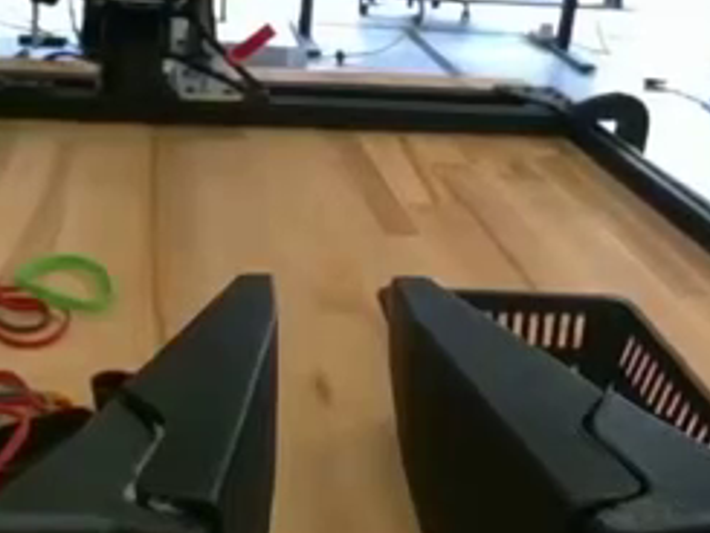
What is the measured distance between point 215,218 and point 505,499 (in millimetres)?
519

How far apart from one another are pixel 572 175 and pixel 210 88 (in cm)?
29.7

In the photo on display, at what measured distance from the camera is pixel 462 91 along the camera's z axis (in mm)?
846

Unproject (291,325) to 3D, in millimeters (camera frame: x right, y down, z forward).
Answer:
(-33, 29, 478)

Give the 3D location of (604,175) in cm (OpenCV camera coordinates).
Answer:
(18.9, -7.1, 74.3)

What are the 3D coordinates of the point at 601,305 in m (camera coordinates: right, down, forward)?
(0.104, 0.016, 0.423)

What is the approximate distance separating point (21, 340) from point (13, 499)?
0.400 m

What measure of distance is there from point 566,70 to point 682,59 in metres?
0.672

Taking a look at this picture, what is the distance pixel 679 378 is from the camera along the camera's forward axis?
380 mm

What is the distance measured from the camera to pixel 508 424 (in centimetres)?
7.7

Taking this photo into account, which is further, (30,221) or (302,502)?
(30,221)

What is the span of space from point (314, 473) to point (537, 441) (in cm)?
31.5

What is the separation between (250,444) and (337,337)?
0.404 meters

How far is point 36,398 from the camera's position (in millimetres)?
393

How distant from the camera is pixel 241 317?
0.303 feet

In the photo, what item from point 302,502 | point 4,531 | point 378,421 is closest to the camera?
point 4,531

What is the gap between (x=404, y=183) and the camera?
26.58 inches

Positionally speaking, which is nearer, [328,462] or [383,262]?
[328,462]

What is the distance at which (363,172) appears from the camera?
27.21 inches

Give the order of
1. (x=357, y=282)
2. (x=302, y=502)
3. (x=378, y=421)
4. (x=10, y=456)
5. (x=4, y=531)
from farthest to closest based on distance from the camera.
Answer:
(x=357, y=282), (x=378, y=421), (x=302, y=502), (x=10, y=456), (x=4, y=531)

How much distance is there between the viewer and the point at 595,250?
1.989 feet

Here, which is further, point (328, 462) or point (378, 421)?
point (378, 421)

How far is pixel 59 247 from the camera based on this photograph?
0.523 m
